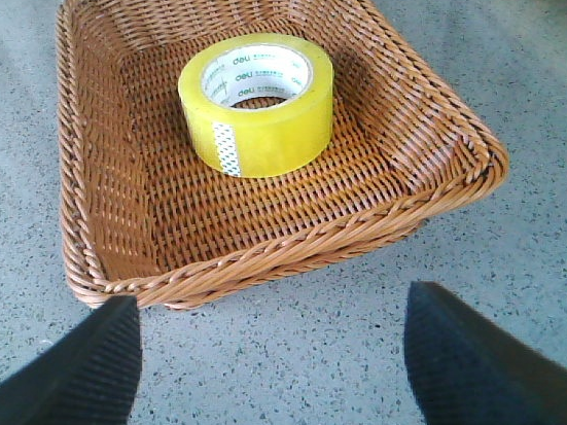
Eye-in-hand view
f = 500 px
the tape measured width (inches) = 4.0
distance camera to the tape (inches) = 13.0
